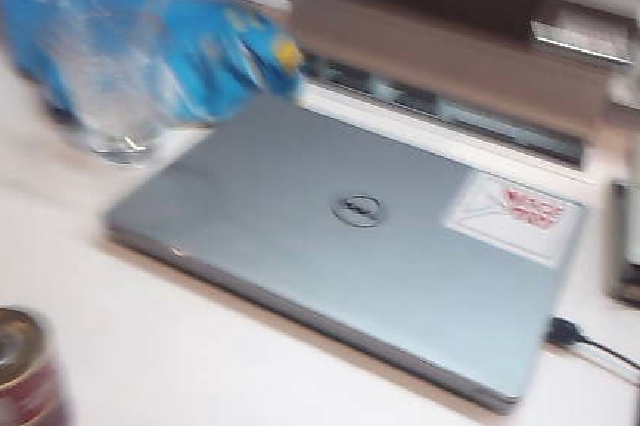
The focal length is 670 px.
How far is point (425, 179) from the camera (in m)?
0.556
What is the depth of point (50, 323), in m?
0.438
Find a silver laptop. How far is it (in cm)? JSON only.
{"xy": [413, 255], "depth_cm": 48.6}
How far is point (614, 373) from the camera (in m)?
0.452
